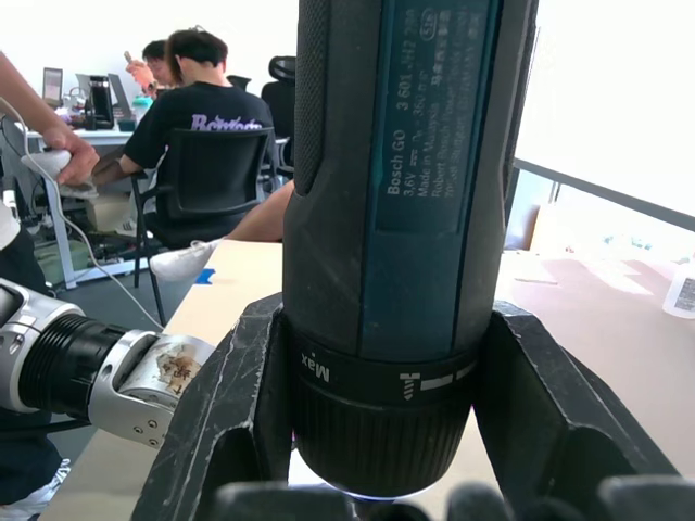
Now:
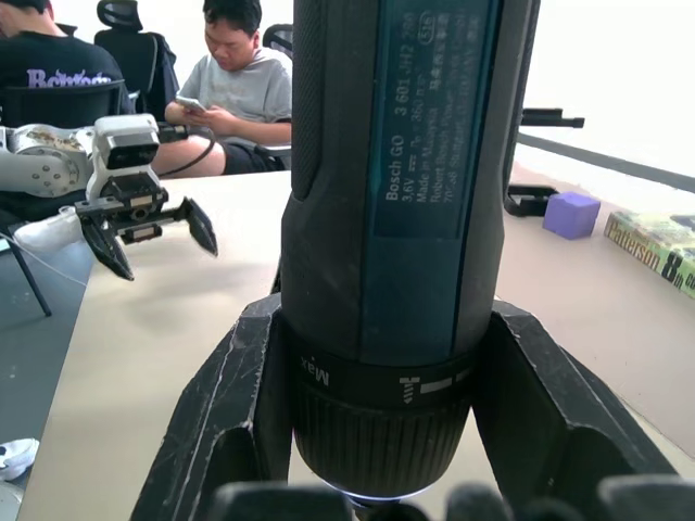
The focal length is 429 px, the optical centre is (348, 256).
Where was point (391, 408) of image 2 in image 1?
on the gripper
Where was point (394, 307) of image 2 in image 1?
moved
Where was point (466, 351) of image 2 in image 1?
on the gripper
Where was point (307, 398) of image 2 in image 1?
on the gripper
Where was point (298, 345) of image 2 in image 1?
on the gripper
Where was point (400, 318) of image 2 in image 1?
moved
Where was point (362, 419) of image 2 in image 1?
on the gripper
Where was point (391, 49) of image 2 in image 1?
on the gripper
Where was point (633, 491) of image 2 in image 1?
on the gripper
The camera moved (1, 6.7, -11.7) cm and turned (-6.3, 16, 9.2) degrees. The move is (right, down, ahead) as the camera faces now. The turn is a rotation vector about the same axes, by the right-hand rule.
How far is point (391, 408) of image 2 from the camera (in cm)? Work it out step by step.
In image 1: it moves with the camera, so can't triangulate
Estimated depth ≈ 7.0 cm
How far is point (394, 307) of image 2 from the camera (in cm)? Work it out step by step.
In image 1: it moved, so can't triangulate
Estimated depth ≈ 6.4 cm
